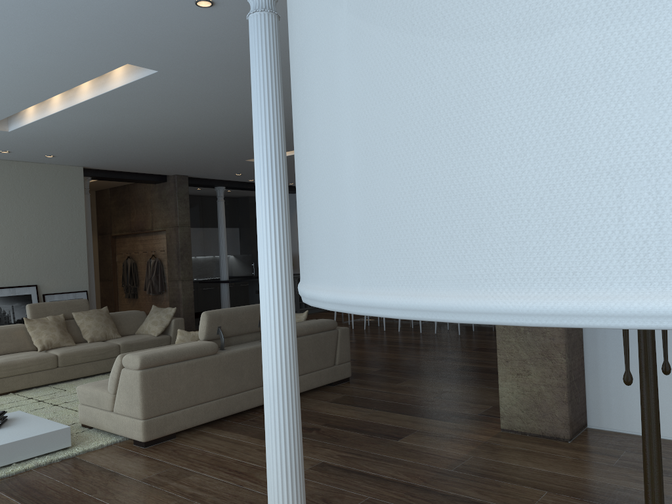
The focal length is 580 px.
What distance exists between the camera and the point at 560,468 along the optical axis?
3.60 metres

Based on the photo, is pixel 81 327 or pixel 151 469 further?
pixel 81 327

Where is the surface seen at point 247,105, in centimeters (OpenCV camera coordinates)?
(-93, -154, 612)

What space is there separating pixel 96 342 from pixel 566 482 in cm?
611

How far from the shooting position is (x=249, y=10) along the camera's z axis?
377 centimetres

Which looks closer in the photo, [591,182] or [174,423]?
[591,182]

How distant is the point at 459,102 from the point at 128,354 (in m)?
4.59

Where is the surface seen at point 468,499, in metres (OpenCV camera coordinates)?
(0.74, 1.37, 3.23)

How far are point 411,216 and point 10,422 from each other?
5.18 meters

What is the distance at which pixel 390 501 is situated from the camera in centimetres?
325

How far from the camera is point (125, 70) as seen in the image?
5.20 meters

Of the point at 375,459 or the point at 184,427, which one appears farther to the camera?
the point at 184,427

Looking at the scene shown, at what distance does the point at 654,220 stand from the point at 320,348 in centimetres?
577

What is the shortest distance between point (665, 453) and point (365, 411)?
2308 millimetres

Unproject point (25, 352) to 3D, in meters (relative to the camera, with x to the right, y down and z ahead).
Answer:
(-3.69, 1.20, 6.93)

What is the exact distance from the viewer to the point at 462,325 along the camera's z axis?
10317 millimetres

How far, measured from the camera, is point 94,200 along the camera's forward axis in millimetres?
12645

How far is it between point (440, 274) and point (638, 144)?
0.13 m

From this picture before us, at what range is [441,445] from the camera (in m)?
4.14

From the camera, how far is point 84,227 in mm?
9419

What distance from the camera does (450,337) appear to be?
9.04 m

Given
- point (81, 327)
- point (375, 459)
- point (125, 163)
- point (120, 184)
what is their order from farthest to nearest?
point (120, 184)
point (125, 163)
point (81, 327)
point (375, 459)

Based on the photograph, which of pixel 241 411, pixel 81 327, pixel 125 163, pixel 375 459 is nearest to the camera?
pixel 375 459
